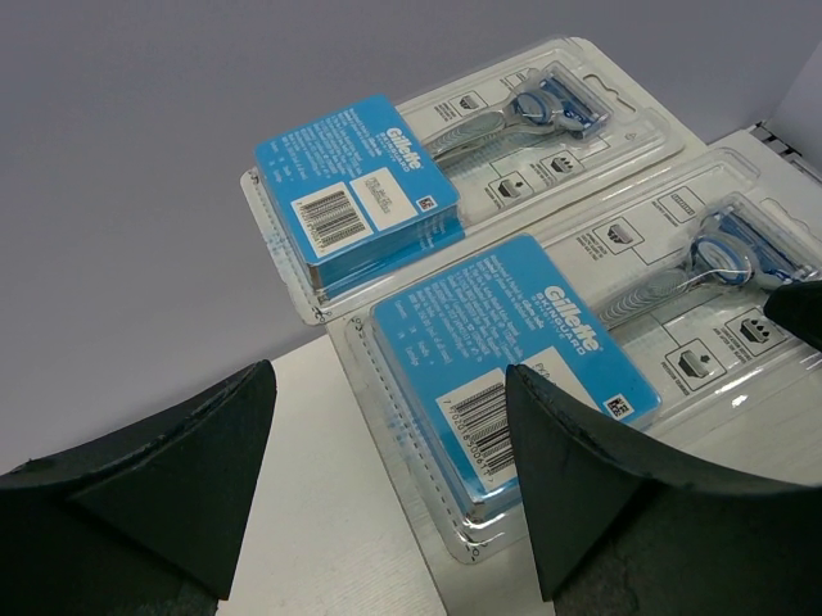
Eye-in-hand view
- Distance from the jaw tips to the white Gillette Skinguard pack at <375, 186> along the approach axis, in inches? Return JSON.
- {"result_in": 3.8}
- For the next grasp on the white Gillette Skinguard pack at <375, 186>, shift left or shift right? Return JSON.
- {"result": "left"}
